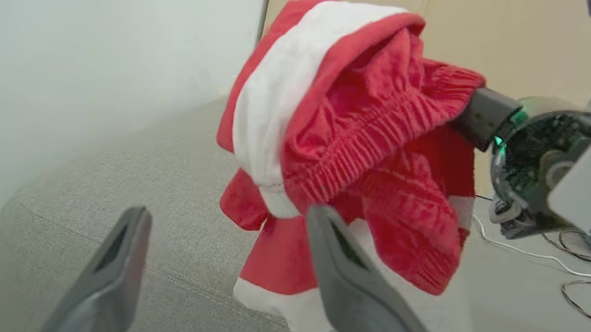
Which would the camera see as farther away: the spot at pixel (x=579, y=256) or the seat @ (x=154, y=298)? The spot at pixel (x=579, y=256).
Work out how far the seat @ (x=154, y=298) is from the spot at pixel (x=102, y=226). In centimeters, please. 10.1 cm.
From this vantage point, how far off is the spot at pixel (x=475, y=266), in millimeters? 1184 mm.
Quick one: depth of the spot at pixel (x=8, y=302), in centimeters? 39.1 cm.
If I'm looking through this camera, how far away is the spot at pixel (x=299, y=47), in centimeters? 17.1 cm.
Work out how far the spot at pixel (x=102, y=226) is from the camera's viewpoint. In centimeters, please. 38.6 cm.
